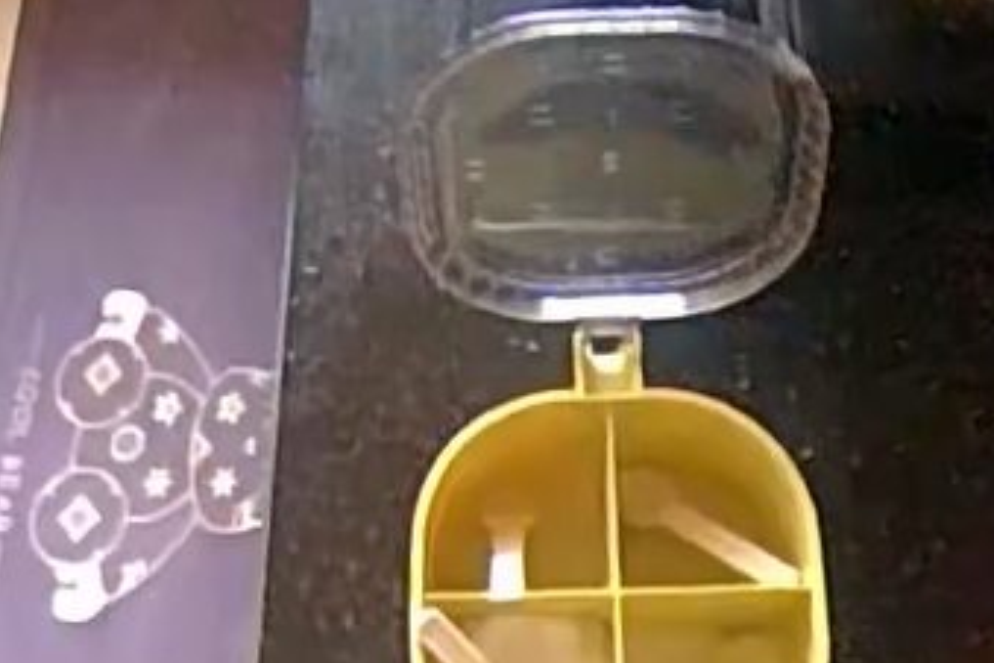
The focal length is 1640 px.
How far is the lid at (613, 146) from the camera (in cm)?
55.6
